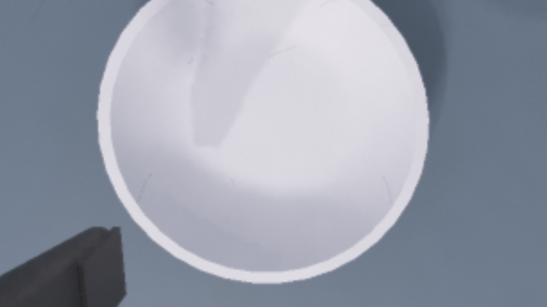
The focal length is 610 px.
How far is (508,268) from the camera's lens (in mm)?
179

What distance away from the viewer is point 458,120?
170 millimetres

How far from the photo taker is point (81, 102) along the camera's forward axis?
0.178m

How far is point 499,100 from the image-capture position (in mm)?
168

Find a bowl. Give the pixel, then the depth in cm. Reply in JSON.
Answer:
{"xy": [263, 120], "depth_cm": 17.1}

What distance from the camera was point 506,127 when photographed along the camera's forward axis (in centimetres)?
17.0

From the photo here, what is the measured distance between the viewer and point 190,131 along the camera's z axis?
6.82 inches

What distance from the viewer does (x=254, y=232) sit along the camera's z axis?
17.3 centimetres

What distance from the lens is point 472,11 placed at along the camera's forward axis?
163mm
